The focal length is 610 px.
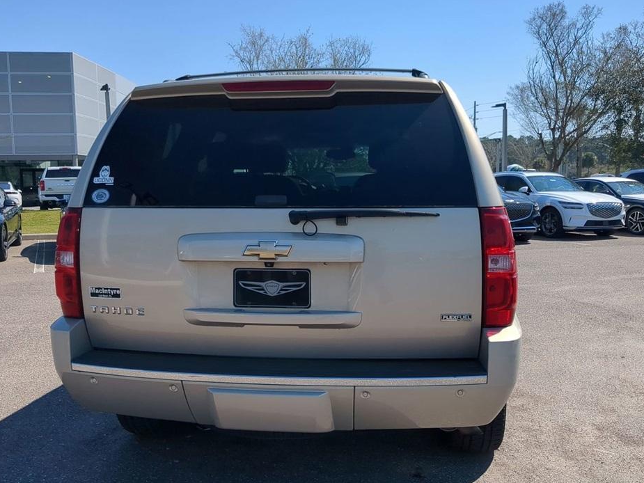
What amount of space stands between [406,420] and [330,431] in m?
0.36

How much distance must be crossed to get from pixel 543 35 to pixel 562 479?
30.5 metres

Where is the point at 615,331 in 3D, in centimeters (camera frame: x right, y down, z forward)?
(316, 97, 657)

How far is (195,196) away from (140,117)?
1.95 feet

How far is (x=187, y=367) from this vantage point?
2.93m

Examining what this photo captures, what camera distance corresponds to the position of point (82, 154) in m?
44.6

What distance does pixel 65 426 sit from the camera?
408cm

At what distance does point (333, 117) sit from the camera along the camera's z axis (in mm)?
3132

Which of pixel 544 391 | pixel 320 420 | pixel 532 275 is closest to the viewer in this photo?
pixel 320 420

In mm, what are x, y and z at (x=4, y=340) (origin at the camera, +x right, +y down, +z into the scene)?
(-3227, 1008, 6166)

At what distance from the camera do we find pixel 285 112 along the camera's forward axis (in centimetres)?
315

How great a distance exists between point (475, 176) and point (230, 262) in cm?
126

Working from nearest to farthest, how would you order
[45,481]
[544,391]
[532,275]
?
[45,481], [544,391], [532,275]

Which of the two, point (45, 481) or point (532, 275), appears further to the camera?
point (532, 275)

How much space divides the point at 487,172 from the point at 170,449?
8.27 feet

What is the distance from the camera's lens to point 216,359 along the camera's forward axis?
302 centimetres

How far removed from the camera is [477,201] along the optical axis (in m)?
2.92

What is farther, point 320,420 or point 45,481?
point 45,481

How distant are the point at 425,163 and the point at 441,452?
71.9 inches

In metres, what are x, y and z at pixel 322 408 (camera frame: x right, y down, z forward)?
(0.00, 0.76, 2.78)

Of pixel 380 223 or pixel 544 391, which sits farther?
pixel 544 391

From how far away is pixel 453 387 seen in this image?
280 cm

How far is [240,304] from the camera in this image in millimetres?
2953
